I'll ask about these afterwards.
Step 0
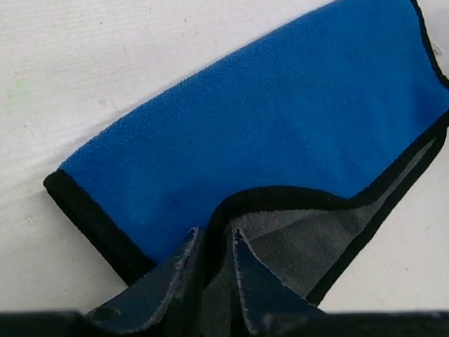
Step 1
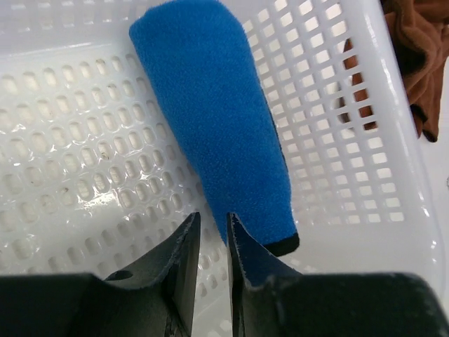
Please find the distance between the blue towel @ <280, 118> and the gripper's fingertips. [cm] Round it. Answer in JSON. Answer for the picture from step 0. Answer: {"result_cm": 9}
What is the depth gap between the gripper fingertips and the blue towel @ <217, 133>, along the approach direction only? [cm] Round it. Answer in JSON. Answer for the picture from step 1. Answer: {"result_cm": 4}
